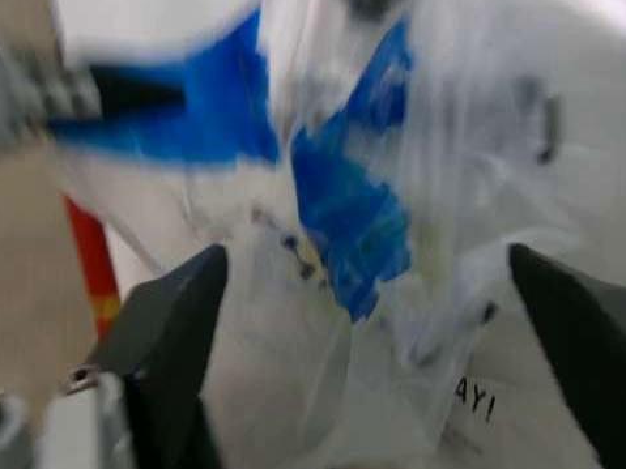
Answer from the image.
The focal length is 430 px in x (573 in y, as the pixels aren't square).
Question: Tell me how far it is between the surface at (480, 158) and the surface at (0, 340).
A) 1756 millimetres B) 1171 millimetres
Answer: B

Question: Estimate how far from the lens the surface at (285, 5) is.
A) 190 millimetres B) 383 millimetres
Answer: B

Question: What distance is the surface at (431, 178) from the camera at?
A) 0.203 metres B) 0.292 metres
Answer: B

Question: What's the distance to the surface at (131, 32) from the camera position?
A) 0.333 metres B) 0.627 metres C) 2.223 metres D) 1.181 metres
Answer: B

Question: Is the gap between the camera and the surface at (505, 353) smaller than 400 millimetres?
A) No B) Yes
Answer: B

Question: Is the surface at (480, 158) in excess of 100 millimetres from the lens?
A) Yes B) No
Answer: A

